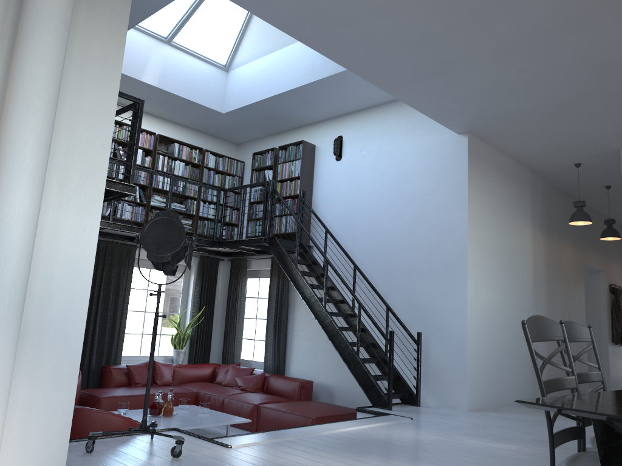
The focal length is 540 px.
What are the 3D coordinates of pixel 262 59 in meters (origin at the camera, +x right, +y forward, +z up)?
(-0.73, 8.04, 2.28)

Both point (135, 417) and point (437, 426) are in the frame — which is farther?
point (135, 417)

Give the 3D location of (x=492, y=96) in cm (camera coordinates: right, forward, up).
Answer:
(191, 565, 121)

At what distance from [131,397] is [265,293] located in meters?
2.75

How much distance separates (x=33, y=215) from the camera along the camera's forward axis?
2.61 metres

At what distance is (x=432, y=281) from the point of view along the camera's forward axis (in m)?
6.64

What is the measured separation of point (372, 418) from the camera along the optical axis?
5116 millimetres

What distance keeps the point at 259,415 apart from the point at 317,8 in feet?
16.1

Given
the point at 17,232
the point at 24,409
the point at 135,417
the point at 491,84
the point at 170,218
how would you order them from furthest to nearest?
the point at 135,417 > the point at 491,84 > the point at 170,218 > the point at 24,409 > the point at 17,232

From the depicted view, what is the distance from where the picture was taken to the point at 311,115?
8.34 m

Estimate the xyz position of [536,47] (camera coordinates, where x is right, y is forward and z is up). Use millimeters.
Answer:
(1947, 4643, 1415)

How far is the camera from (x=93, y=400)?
21.9ft

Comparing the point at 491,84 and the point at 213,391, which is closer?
the point at 491,84

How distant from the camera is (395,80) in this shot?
5425 mm

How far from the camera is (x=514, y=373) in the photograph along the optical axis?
7.01 meters

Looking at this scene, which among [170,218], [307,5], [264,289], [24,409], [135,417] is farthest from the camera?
[264,289]

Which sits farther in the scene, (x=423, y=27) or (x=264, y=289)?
(x=264, y=289)

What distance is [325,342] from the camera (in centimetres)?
764

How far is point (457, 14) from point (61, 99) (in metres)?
2.97

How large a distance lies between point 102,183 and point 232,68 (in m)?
5.72

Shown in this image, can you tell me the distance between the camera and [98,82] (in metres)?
3.22

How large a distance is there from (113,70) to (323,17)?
1.84 meters

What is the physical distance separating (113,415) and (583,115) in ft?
18.2
